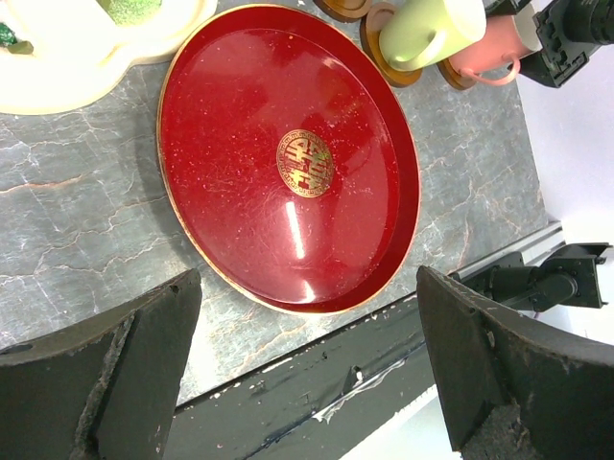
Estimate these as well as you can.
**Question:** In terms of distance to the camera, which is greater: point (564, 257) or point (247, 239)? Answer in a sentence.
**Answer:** Out of point (564, 257) and point (247, 239), the one further from the camera is point (564, 257).

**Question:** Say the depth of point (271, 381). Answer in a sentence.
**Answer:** The distance from the camera to point (271, 381) is 33.4 centimetres.

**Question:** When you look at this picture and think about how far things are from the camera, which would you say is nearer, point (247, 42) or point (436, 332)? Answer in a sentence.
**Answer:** Point (247, 42) and point (436, 332) differ in depth, and the closer of them is point (436, 332).

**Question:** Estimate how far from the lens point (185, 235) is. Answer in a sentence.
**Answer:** The distance from the camera to point (185, 235) comes out to 30.6 centimetres.

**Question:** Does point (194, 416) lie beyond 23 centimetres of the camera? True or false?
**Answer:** True

